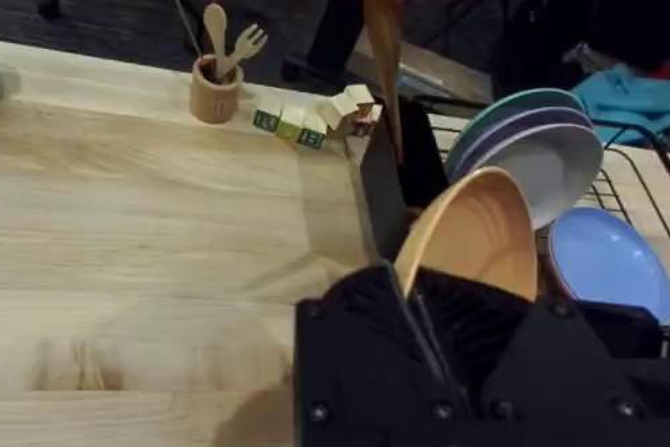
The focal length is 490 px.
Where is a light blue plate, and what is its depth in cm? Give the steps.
Pixel: (609, 270)
Edges: (550, 242), (667, 277)
Apparent size = sqrt((667 - 550)^2 + (277 - 242)^2) = 122 px
Physical size: about 16.6 cm
Depth = focal length * physical size / apparent size = 490 * 16.6 / 122 = 66.7 cm
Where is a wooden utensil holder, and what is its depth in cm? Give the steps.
Pixel: (213, 96)
Edges: (190, 86), (239, 91)
Apparent size = sqrt((239 - 190)^2 + (91 - 86)^2) = 49 px
Physical size: about 5.8 cm
Depth = focal length * physical size / apparent size = 490 * 5.8 / 49 = 58.0 cm
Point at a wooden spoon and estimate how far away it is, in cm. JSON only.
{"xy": [385, 45], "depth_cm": 48.2}
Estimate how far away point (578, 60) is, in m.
2.208
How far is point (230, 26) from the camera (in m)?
2.027
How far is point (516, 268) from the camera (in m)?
0.237
